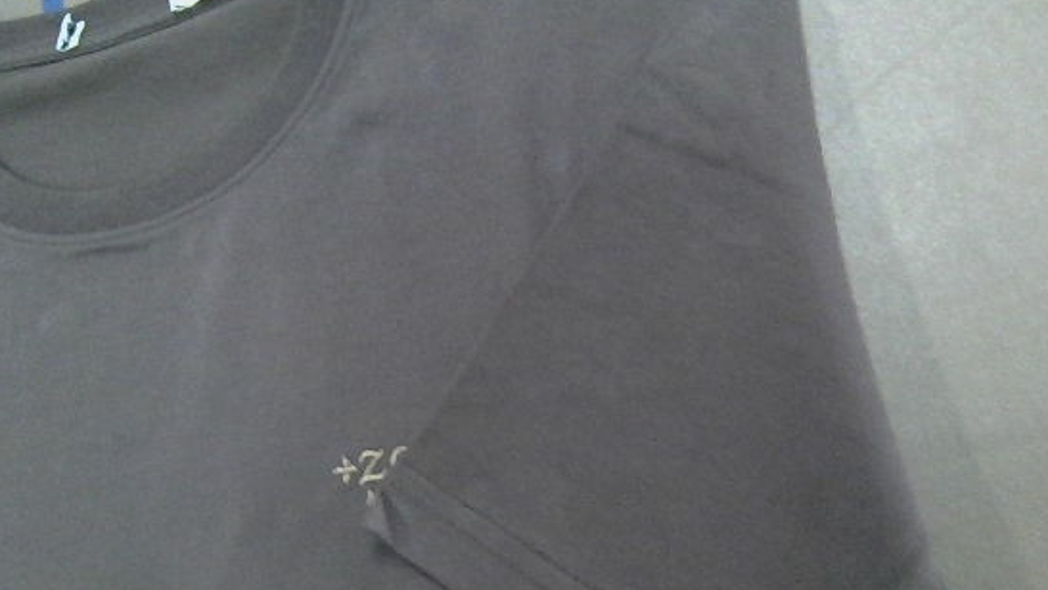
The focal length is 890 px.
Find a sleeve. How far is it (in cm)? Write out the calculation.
Position in the image: (656, 479)
Endpoints: (397, 549), (887, 423)
Size in pixels = sqrt((887 - 397)^2 + (549 - 423)^2) = 506 px
Actual size: about 14.8 cm
Distance = focal length * actual size / size in pixels = 890 * 14.8 / 506 = 26.0 cm
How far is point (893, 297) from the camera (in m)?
0.25
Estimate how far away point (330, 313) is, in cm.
30.4
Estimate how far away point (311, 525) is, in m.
0.29
